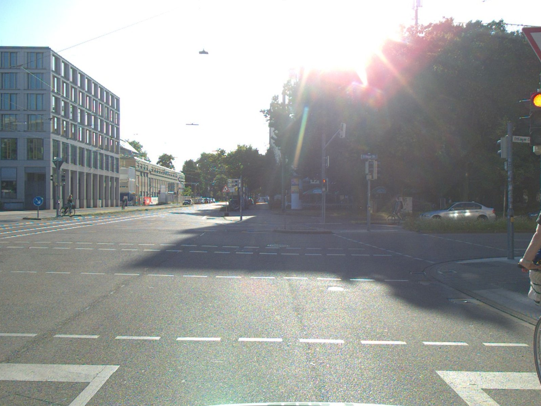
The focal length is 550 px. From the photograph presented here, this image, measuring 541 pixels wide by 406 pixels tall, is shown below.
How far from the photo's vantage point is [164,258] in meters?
14.5

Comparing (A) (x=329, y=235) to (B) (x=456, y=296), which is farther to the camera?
(A) (x=329, y=235)

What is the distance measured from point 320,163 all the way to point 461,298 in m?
36.3

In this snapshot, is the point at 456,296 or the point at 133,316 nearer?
the point at 133,316

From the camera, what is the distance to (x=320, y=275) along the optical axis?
11824mm

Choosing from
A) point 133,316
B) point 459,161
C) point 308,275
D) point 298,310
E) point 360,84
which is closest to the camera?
point 133,316

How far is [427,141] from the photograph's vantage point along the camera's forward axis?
4407 cm

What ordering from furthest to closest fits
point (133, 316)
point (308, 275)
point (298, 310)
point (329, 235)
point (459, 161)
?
point (459, 161), point (329, 235), point (308, 275), point (298, 310), point (133, 316)

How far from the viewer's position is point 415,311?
26.7ft

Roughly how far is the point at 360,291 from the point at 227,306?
2.79 meters

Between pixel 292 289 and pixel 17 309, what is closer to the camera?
pixel 17 309

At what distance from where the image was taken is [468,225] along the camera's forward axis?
2462 centimetres

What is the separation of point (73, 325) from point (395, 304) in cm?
475

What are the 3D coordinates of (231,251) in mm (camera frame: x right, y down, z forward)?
(-1182, 1394, 16659)

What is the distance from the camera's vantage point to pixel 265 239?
2109 centimetres

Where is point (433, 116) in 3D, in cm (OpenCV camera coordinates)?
(1270, -640, 4220)

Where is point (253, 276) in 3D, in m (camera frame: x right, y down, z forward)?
(-0.35, 1.47, 11.52)

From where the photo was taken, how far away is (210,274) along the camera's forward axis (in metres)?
11.6

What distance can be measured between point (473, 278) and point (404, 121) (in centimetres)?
3229

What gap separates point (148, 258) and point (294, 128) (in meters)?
35.4

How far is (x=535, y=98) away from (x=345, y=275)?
5185mm

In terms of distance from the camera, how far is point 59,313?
7.45m

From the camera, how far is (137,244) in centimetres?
1847
